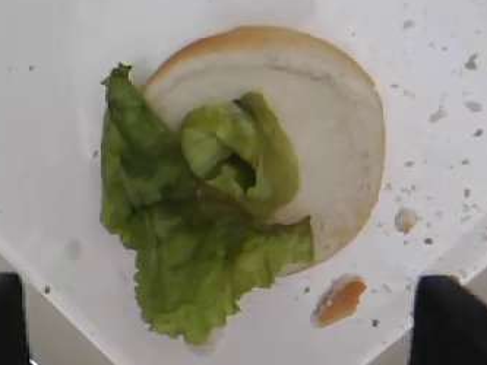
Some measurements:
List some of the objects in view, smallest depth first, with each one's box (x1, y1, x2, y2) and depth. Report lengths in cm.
1. green lettuce leaf: [101, 66, 314, 345], 23.2 cm
2. brown food crumb: [395, 207, 420, 235], 26.1 cm
3. brown food crumb: [313, 277, 367, 327], 26.5 cm

